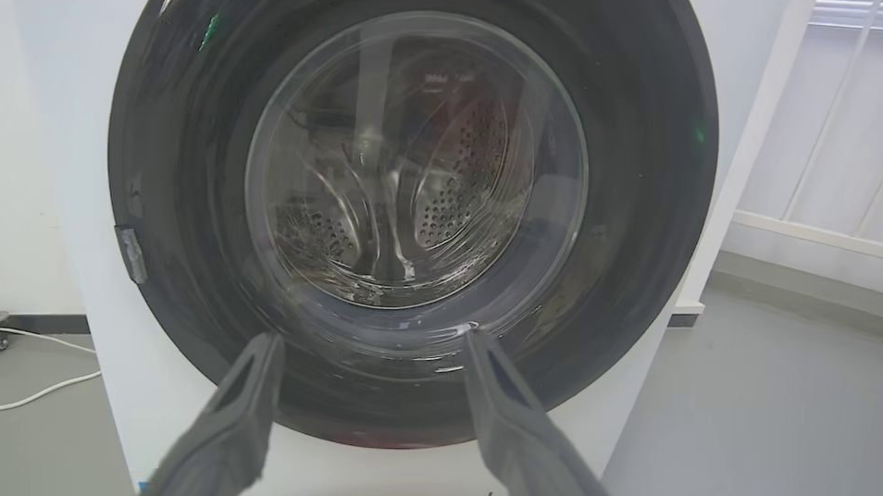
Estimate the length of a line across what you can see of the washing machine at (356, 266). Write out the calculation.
Actual size: about 54.1 cm
Edge pixels: (73, 266), (686, 266)
Size in the image = 686 - 73 = 613 px
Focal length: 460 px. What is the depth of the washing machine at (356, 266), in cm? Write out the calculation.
Distance from the camera = focal length * actual size / size in the image = 460 * 54.1 / 613 = 40.6 cm
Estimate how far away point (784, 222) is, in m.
1.555
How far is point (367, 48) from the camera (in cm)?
35.0
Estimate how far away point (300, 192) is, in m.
0.420
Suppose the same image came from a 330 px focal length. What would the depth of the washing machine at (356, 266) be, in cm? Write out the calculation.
Distance from the camera = focal length * actual size / size in the image = 330 * 54.1 / 613 = 29.1 cm
